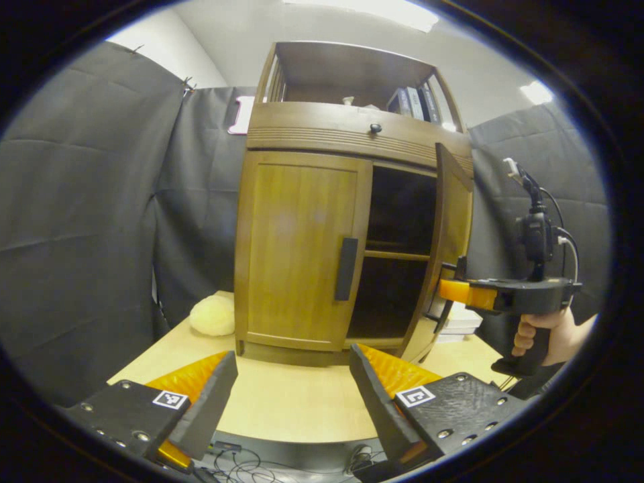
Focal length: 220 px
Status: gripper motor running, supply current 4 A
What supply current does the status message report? 4 A
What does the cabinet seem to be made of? Wood
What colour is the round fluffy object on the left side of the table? The round fluffy object is pale yellow.
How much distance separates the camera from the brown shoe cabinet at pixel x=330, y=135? 371 mm
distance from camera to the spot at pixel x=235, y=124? 866 mm
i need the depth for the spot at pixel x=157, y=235 907 mm
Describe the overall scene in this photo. A brown cabinet stands on a light table, with its right door open and its left door closed. Dark fabric hangs around the workspace, and a pair of gripper jaws reaches in from the bottom. On the right, a person's hand holds another gripper device near the open door.
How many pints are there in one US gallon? 8 pints
